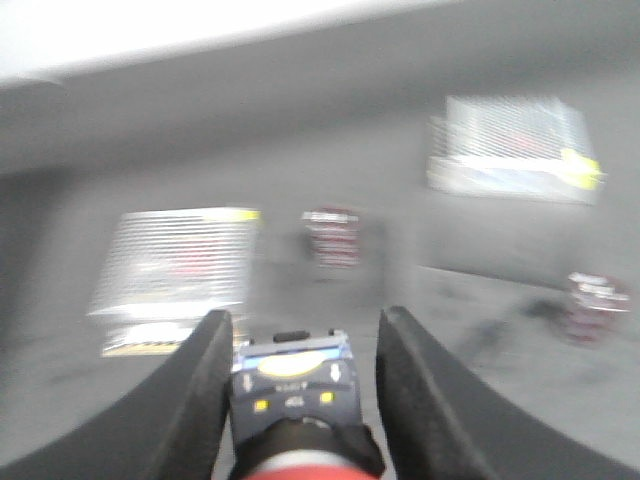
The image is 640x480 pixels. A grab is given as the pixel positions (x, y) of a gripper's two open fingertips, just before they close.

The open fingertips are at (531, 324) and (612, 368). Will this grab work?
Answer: No

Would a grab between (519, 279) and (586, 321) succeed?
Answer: No

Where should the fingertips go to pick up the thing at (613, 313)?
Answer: [[546, 298], [626, 335]]

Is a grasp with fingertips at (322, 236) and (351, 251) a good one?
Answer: No

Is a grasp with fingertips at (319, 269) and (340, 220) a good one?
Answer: Yes

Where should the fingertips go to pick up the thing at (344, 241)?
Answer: [[305, 244], [364, 245]]

